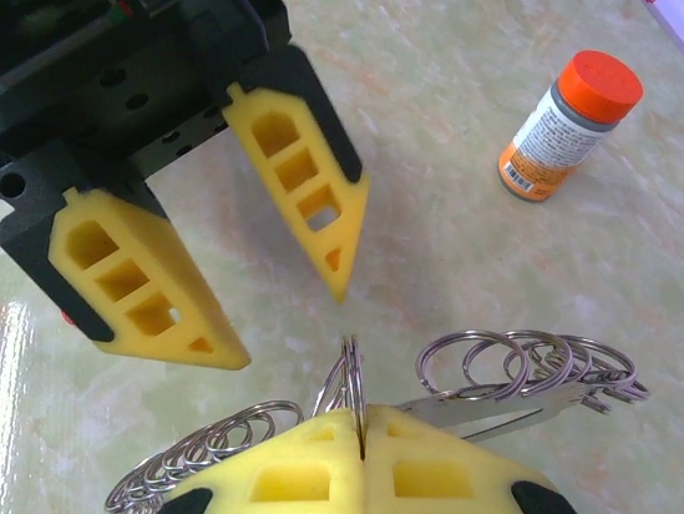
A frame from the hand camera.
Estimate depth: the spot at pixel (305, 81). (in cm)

Roughly 12.2 centimeters from the viewpoint.

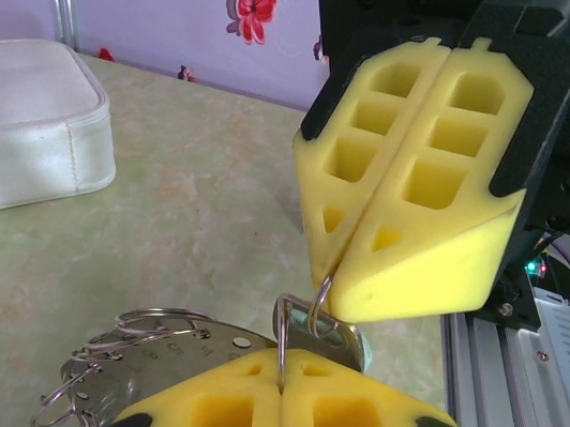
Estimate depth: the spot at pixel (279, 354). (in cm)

Roughly 8.2 centimeters from the viewpoint.

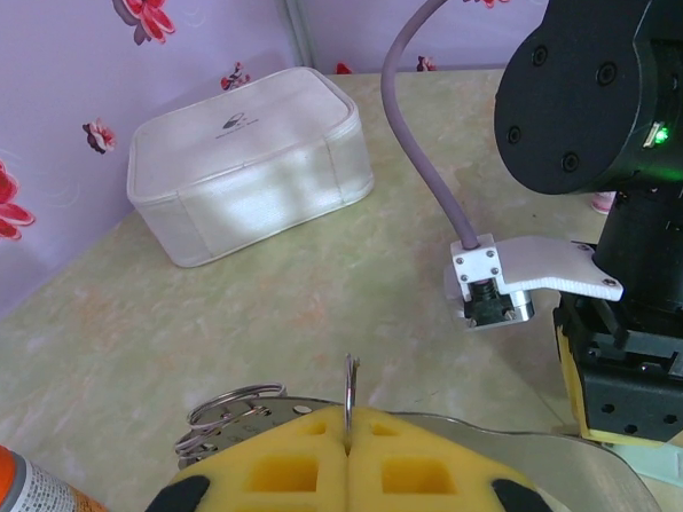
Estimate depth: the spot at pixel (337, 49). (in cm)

Roughly 86.4 centimeters from the viewpoint.

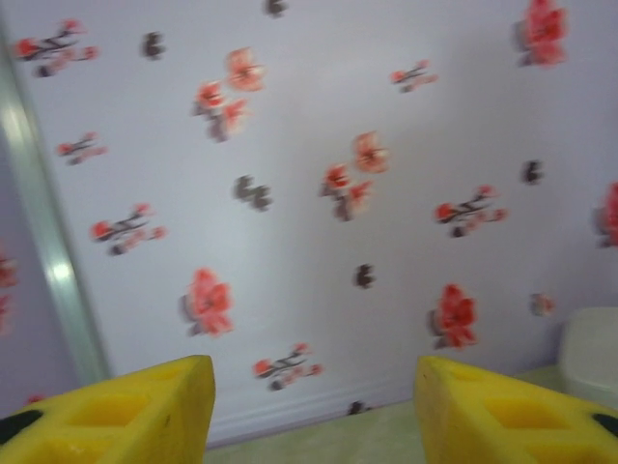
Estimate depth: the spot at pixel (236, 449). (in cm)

Roughly 61.7 centimeters from the viewpoint.

